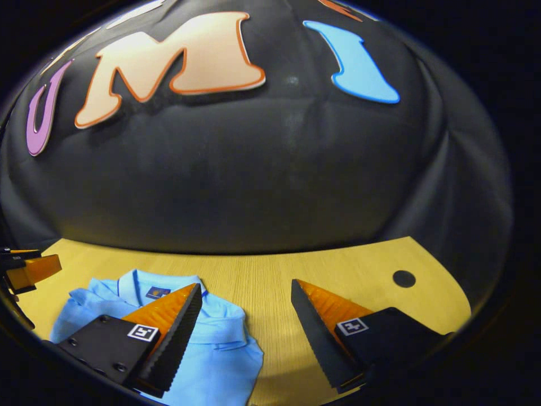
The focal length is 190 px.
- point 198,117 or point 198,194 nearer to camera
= point 198,117
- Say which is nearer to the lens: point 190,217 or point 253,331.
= point 253,331
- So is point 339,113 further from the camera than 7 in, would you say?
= Yes.
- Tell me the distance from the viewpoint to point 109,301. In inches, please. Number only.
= 6.3
